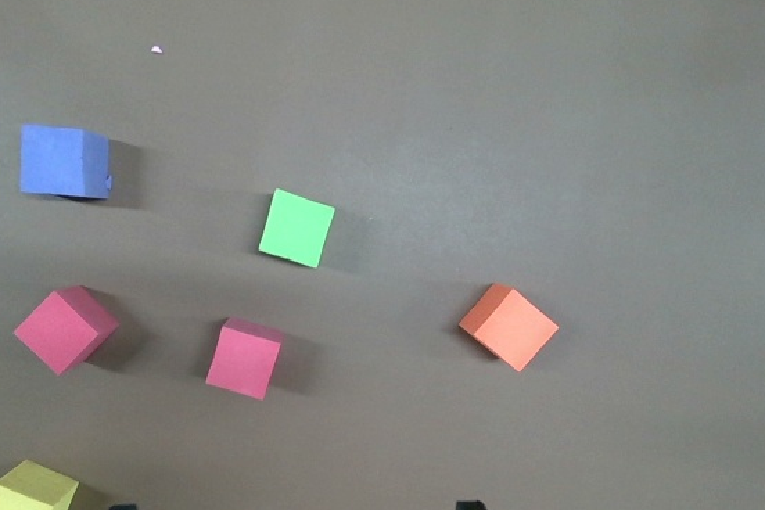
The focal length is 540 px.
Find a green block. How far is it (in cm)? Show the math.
Position in the image: (298, 222)
Opposite edges: (287, 258), (305, 198)
Size in the image = √((305 - 287)² + (258 - 198)²) = 63 px
Real size ≈ 5.8 cm
Distance = focal length · real size / size in the image = 540 · 5.8 / 63 = 49.7 cm
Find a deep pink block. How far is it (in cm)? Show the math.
Position in the image: (68, 326)
Opposite edges: (39, 355), (95, 299)
Size in the image = √((95 - 39)² + (355 - 299)²) = 79 px
Real size ≈ 7.7 cm
Distance = focal length · real size / size in the image = 540 · 7.7 / 79 = 52.6 cm
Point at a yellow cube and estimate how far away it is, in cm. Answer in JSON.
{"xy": [28, 505], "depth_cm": 53.6}
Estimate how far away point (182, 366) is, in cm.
58.1
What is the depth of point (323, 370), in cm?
58.4
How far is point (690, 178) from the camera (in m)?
0.557
